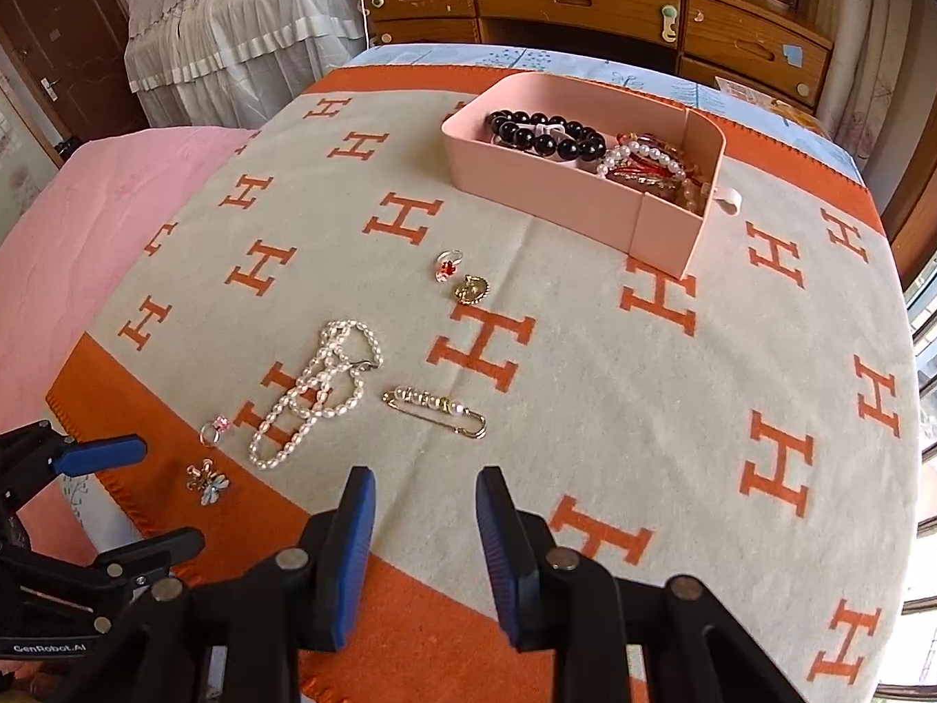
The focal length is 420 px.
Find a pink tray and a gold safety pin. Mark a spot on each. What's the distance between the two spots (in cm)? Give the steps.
Pink tray: at (623, 218), depth: about 20.7 cm
Gold safety pin: at (397, 395), depth: about 20.9 cm
Difference in the image plane: about 15.9 cm
Depth difference = 20.9 - 20.7 = 0.2 cm
Straight-line distance = sqrt(difference in the image plane^2 + depth difference^2) = sqrt(15.9^2 + 0.2^2) = 15.9 cm
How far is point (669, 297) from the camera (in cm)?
20.7
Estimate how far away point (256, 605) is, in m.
0.062
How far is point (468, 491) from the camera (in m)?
0.183
